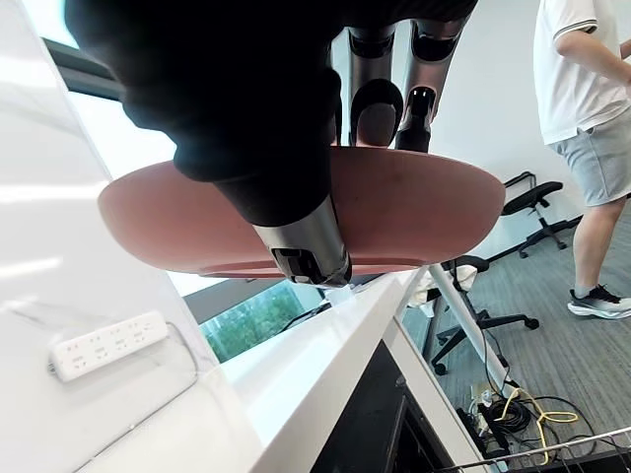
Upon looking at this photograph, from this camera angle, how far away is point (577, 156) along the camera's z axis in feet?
3.442

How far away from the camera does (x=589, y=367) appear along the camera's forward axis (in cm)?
101.2

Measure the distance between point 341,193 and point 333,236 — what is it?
1.4cm

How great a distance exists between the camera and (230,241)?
0.342 ft

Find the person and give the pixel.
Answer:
[582, 79]

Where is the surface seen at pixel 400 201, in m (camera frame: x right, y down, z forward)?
(0.029, -0.015, 0.094)

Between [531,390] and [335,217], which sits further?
[531,390]

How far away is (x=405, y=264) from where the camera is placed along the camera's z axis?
0.120 meters

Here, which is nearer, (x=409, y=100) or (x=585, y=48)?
(x=409, y=100)

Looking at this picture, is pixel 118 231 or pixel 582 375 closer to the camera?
pixel 118 231

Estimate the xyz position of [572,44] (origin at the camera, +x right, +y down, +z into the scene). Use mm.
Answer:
(833, -646, 922)

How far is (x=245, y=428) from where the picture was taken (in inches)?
6.22

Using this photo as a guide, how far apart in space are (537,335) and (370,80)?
5.207 ft

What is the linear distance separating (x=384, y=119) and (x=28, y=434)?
1.018ft

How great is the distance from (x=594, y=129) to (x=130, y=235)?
140.2cm

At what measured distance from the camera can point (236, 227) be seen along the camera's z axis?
9.9 cm

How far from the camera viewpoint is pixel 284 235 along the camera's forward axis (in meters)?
0.082

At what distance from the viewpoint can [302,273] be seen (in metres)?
0.100
